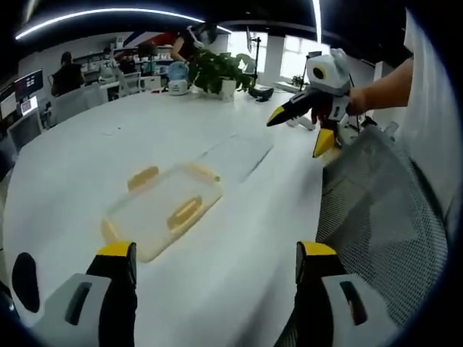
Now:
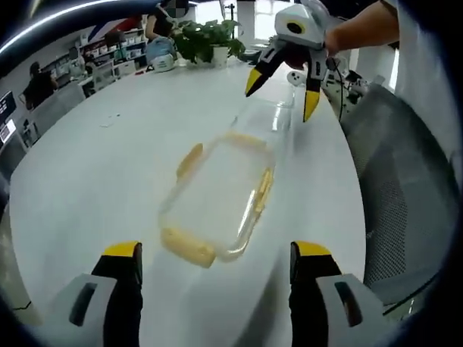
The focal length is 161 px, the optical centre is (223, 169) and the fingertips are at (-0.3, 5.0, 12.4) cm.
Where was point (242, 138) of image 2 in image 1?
[199, 169]
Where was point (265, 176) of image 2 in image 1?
[190, 204]
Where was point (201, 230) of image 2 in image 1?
[130, 235]
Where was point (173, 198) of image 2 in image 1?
[120, 204]
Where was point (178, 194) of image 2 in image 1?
[125, 203]
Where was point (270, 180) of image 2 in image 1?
[200, 209]
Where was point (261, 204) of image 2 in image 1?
[181, 227]
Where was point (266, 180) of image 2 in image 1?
[189, 208]
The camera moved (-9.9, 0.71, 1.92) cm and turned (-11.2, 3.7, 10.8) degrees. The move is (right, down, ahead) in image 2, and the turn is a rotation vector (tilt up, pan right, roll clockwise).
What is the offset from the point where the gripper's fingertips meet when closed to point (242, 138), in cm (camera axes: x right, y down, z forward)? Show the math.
Match in image 1: (199, 169)
Lens distortion: small
With the camera's turn undone = (199, 169) rotated by (11.2, -3.7, -10.8) degrees = (185, 143)
Parallax in x = 185 - 242 = -57 px
Pixels from centre = 185 - 223 = -38 px
Depth = (focal length * move right - pixels from centre * move ahead) / parallax = (161 * (-9.9) - (-38) * 1.92) / (-57) = (-1593.9 - (-72.96)) / (-57) = -1520.94 / (-57) = 26.7 cm
Right of the camera = (x - centre x) * depth / focal length = (242 - 223) * 26.7 / 161 = 3.2 cm
Down from the camera = (y - centre y) * depth / focal length = (138 - 169) * 26.7 / 161 = -5.1 cm
From the fingertips = (right, down, depth) - fingertips = (3.2, -5.1, 26.7) - (-0.3, 5.0, 12.4) = (3.5, -10.1, 14.3) cm
If I closed now, would that point be between the fingertips? no
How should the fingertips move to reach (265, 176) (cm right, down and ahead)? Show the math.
Match in image 1: (190, 204)
Lens distortion: small
With the camera's turn undone = (190, 204) rotated by (11.2, -3.7, -10.8) degrees = (184, 179)
Parallax in x = 184 - 265 = -81 px
Pixels from centre = 184 - 223 = -39 px
Depth = (focal length * move right - pixels from centre * move ahead) / parallax = (161 * (-9.9) - (-39) * 1.92) / (-81) = (-1593.9 - (-74.88)) / (-81) = -1519.02 / (-81) = 18.8 cm
Right of the camera ~ 5.1 cm
Down from the camera ~ 0.8 cm
From the fingertips = (right, down, depth) - fingertips = (5.1, 0.8, 18.8) - (-0.3, 5.0, 12.4) = (5.4, -4.2, 6.4) cm
If I closed now, would that point be between the fingertips? no
